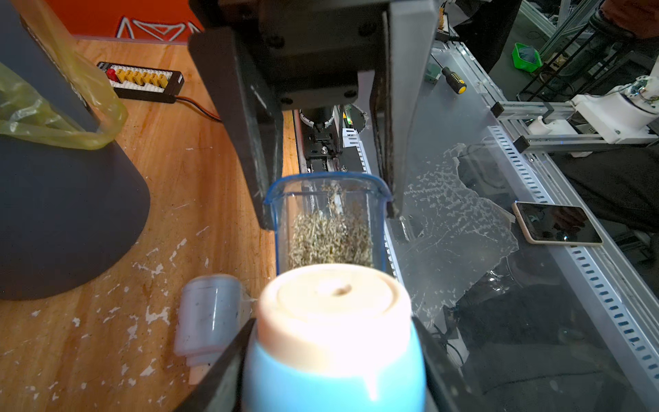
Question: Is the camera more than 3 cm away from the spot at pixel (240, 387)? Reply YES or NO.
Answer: YES

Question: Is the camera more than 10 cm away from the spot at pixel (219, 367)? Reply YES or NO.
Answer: NO

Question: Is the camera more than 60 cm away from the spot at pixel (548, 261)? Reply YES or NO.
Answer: NO

